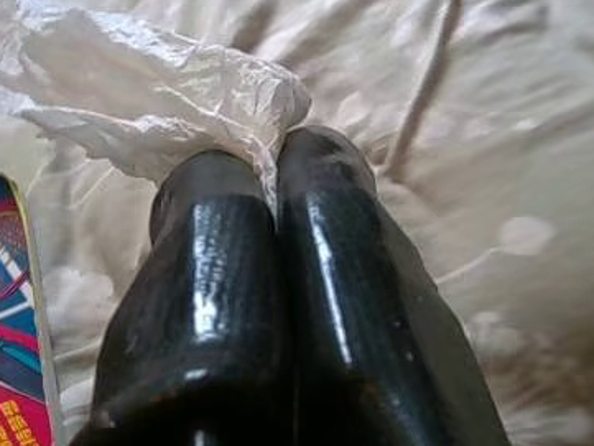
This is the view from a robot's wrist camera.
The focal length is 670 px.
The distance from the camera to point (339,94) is 0.361 m.
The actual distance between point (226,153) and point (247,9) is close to 0.339 m.
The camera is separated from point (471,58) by 0.371 m.
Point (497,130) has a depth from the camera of 0.338 m.
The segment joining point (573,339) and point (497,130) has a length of 0.110 m.
